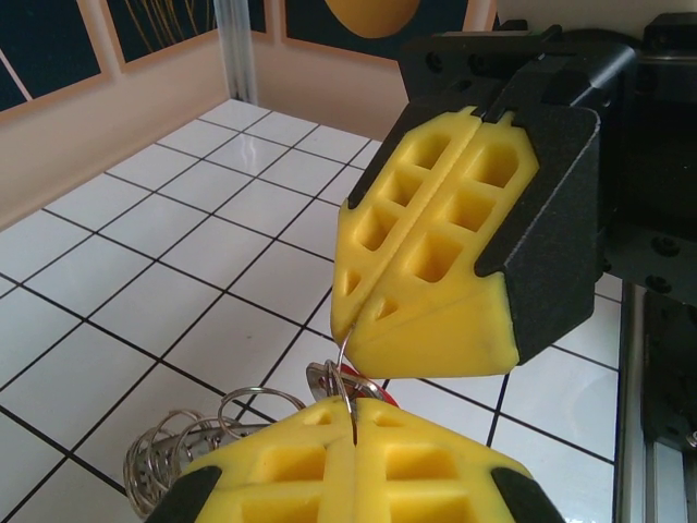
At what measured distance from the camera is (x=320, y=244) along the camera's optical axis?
1.753 feet

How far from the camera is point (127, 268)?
491mm

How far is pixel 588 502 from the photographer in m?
0.33

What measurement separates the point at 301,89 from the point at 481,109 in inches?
30.51

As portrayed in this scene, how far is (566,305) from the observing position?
10.5cm

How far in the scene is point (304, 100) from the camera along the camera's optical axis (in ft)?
2.70

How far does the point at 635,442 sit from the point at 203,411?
0.38 meters

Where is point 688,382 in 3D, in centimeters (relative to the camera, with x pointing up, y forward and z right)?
(-11.0, 39.3, 31.6)

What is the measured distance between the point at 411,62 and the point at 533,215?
0.253ft

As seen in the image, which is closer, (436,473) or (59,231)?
(436,473)

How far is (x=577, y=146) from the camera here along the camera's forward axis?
0.271ft

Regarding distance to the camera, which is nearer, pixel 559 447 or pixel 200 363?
pixel 559 447

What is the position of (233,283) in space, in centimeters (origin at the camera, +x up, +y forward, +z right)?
(-2.2, 48.2, -12.6)

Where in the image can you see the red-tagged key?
(362, 384)

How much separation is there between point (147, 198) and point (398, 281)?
1.875 ft

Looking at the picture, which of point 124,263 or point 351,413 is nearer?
point 351,413

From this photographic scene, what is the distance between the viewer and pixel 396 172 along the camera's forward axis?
11.0cm

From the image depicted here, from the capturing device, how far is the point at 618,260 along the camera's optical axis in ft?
0.41
